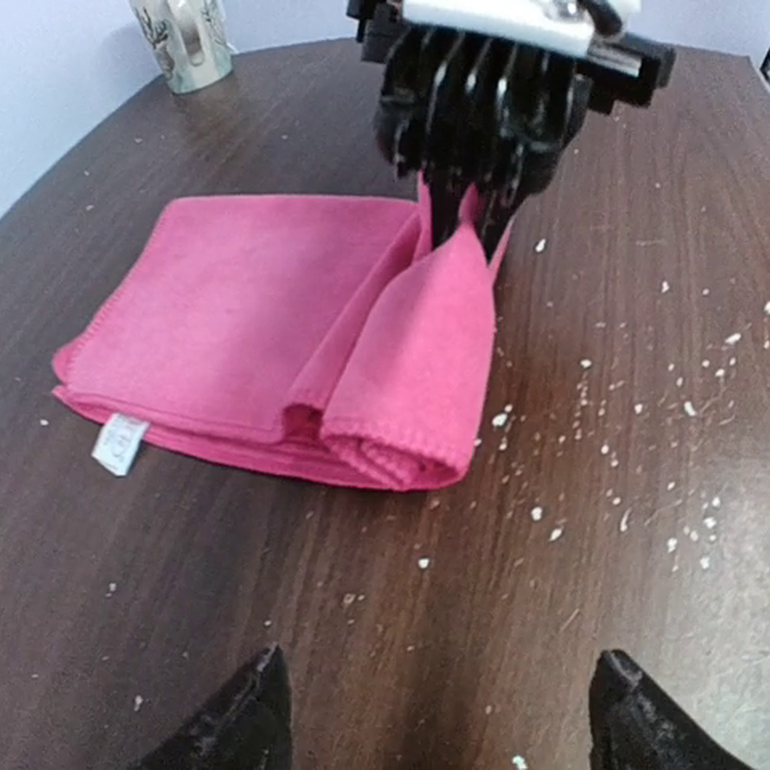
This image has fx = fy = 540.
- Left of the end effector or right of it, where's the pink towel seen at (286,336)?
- For the pink towel seen at (286,336), it's left.
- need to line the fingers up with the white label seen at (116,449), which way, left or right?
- Left, judging by the image.
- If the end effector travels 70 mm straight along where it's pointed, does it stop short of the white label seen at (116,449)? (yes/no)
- Yes.
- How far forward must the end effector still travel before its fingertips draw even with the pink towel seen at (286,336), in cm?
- That'd be 15.6 cm.
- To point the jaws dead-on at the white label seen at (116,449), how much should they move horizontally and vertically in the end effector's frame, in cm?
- Move the gripper 14.5 cm to the left and 2.1 cm down.
